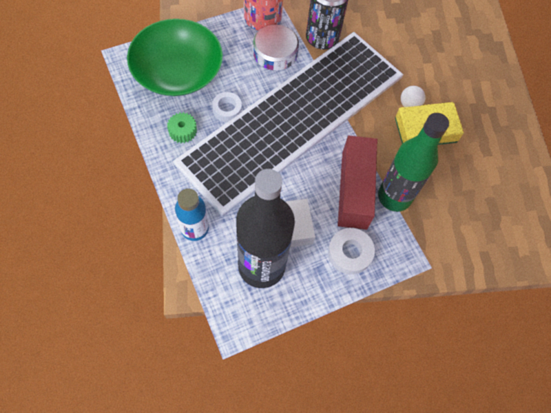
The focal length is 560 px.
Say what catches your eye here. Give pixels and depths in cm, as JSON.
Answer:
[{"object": "bottle", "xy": [412, 165], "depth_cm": 79.9}, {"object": "ball", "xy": [412, 96], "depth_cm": 98.1}, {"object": "keyboard", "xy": [286, 122], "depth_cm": 97.4}]

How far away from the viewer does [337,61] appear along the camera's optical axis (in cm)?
103.2

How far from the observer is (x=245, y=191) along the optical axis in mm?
920

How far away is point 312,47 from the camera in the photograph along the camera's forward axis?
41.89 inches

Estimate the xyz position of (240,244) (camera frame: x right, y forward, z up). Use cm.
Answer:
(-4.7, 73.8, -5.1)

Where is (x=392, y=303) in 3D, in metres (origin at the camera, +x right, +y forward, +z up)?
(0.332, 1.575, -0.274)

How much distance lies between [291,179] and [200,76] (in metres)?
0.261

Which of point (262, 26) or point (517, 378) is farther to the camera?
point (517, 378)

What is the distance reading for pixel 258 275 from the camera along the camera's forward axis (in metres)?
0.806

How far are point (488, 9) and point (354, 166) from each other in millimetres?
508

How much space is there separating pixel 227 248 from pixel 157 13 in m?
1.342

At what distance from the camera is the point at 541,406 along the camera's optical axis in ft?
4.857

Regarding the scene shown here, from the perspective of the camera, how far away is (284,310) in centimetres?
85.7

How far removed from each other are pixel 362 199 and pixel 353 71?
0.933 ft

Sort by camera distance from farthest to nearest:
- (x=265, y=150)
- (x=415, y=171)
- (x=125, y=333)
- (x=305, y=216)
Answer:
(x=125, y=333)
(x=265, y=150)
(x=305, y=216)
(x=415, y=171)

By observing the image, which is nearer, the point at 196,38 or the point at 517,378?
the point at 196,38

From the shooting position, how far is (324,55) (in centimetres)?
104.0

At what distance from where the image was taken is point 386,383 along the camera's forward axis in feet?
4.872
